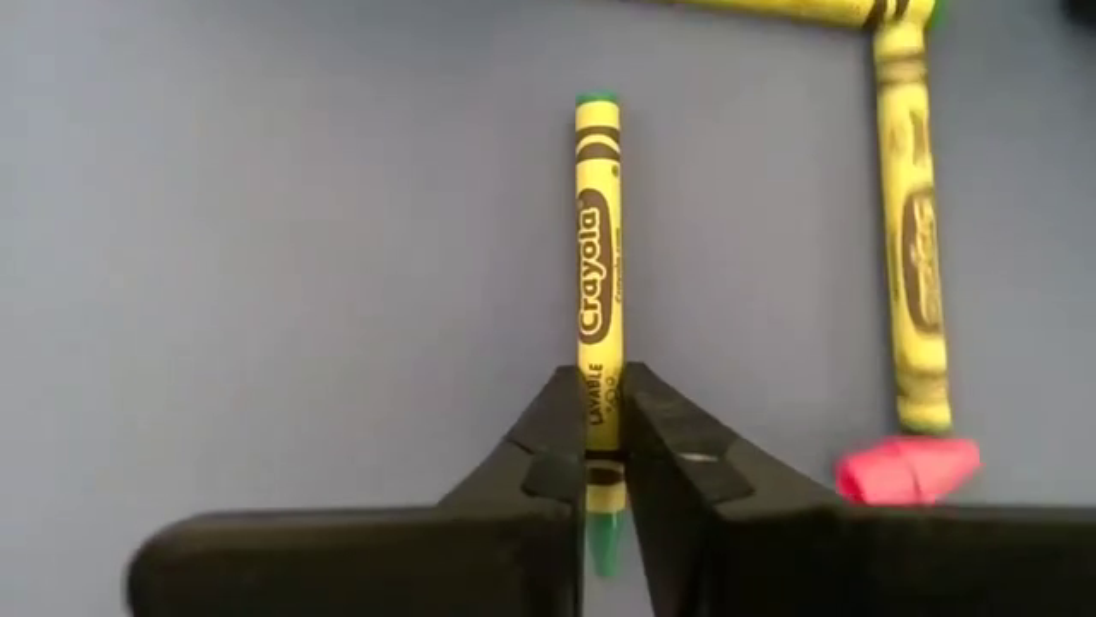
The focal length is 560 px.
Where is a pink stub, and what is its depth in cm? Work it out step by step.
Position in the image: (908, 470)
Endpoints: (836, 470), (975, 470)
Apparent size = 975 - 836 = 139 px
Actual size ≈ 2.6 cm
Distance = focal length · actual size / apparent size = 560 · 2.6 / 139 = 10.5 cm
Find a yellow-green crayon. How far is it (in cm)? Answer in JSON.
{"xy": [596, 309], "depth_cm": 10.4}
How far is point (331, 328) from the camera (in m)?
0.118
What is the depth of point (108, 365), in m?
0.119
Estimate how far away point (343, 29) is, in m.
0.120
